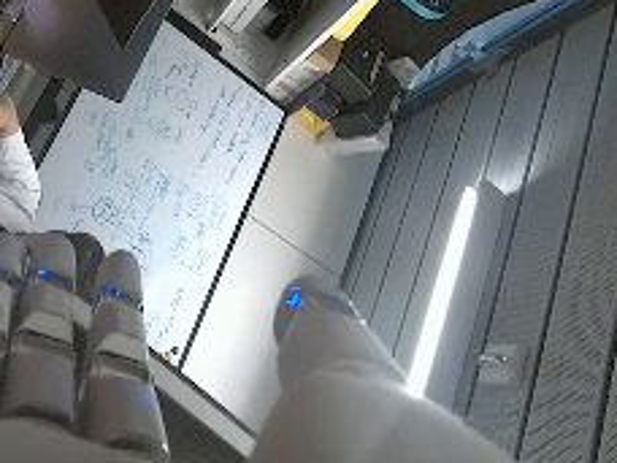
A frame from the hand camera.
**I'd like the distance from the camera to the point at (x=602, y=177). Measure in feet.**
6.7 ft

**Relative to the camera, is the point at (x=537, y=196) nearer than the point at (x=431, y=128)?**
yep

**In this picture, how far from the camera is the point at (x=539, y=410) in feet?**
5.9 ft

